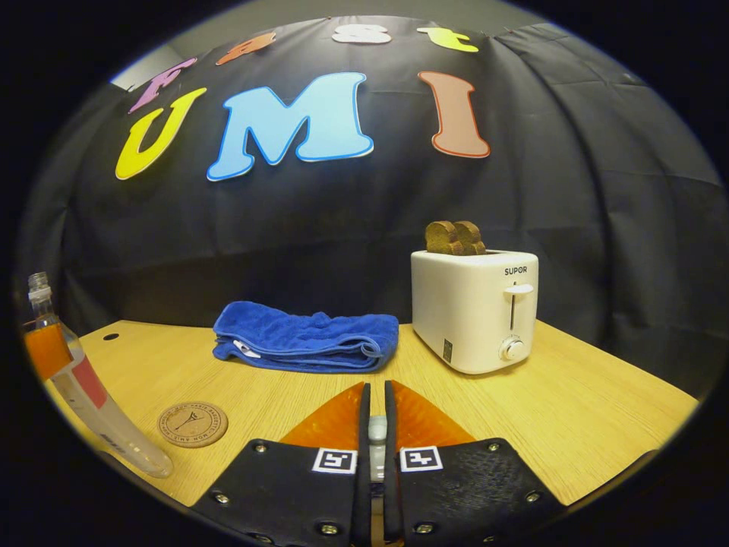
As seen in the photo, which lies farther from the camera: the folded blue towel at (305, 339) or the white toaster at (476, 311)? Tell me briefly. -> The folded blue towel is further.
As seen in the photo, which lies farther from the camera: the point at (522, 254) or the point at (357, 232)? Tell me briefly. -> The point at (357, 232) is further.
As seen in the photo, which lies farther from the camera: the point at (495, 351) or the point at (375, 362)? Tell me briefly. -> The point at (375, 362) is further.
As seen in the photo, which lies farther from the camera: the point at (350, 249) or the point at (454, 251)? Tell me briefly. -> The point at (350, 249) is further.
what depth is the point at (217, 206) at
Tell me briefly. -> That's 39.9 centimetres.
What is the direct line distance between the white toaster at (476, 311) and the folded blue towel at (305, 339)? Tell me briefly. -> That's roughly 25.4 centimetres.
